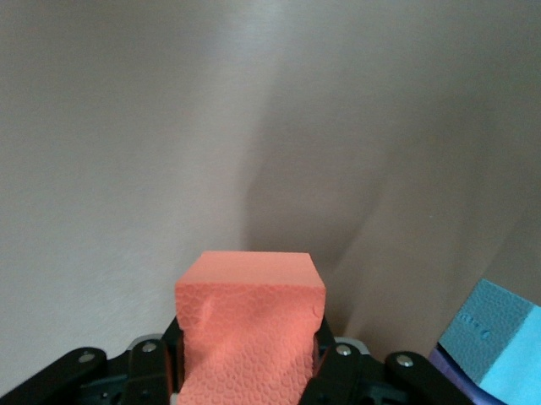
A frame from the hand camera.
The estimated distance from the spot at pixel 403,228 to the light blue block seen at 498,338 is 8.6 cm.
Measured point to point, the spot at pixel 128,255 and the orange block seen at 250,326 are 13.5 cm apart.
Of the orange block seen at 250,326 and the light blue block seen at 498,338, the one sitting further away is the light blue block.
From the spot at pixel 398,114 to the spot at pixel 435,354 it is 18.0 cm.
The distance between the lens and the spot at pixel 403,228 is 23.3 cm.
The scene depth at the spot at pixel 74,14 is 19.9 cm.
From the lens, the spot at pixel 336,182 is about 22.5 cm away.
